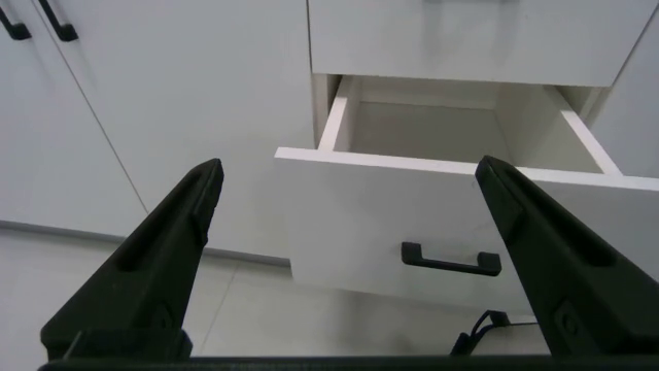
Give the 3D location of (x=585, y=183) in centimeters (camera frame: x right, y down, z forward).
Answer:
(20.9, -0.6, 27.1)

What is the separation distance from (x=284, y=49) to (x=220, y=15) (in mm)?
90

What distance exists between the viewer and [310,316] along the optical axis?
0.732 metres

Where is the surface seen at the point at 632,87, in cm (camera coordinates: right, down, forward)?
(36.9, -12.6, 40.4)

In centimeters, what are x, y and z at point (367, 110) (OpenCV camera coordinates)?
(7.8, -16.5, 69.2)

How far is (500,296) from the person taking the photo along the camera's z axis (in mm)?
405

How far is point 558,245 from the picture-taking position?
85 mm

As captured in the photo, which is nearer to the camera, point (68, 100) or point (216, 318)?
point (68, 100)

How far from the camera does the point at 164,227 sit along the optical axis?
3.57 inches

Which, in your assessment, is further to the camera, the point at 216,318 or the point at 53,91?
the point at 216,318

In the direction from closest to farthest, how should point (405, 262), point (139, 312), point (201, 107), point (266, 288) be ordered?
point (139, 312), point (405, 262), point (201, 107), point (266, 288)

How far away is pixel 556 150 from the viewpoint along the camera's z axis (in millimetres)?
452

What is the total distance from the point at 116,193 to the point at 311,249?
0.508 meters

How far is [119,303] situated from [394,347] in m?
0.710

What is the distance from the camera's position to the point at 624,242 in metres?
0.311

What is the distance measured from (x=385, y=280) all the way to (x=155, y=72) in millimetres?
441

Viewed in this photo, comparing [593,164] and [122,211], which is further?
[122,211]

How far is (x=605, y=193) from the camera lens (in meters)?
0.274

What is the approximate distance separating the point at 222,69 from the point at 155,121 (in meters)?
0.164

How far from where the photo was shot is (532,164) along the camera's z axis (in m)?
0.515

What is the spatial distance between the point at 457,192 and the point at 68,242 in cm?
100.4

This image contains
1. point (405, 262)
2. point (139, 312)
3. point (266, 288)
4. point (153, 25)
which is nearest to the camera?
point (139, 312)

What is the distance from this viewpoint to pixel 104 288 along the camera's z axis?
71 millimetres
